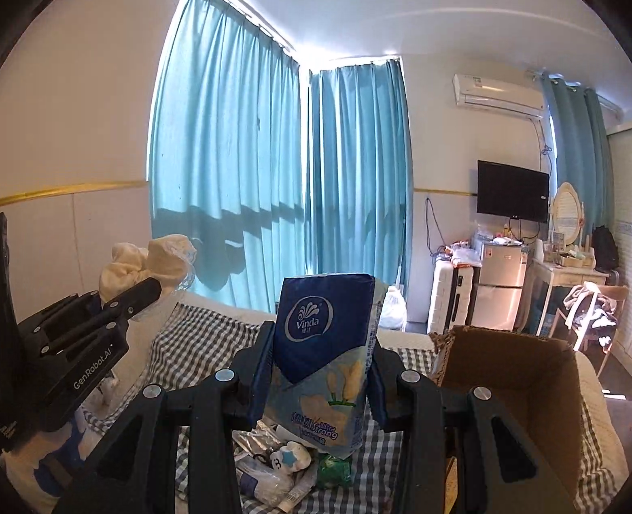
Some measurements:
Q1. Give the 3D distance separating the blue star at (291,457) and the open cardboard box at (507,380).
A1. Just about 37.5 cm.

Q2. Give the 3D distance separating pixel (378,237) and the Vinda tissue pack at (321,356).
A2. Just about 217.8 cm.

Q3. Give the 3D distance separating pixel (382,58) and pixel (343,398).
A3. Just about 264.9 cm.

Q4. Give the 3D distance separating pixel (264,448) and pixel (482,206).
A4. Just about 208.8 cm.

Q5. Give the 3D distance separating pixel (353,205) and pixel (171,79).
A5. Just about 178.8 cm.

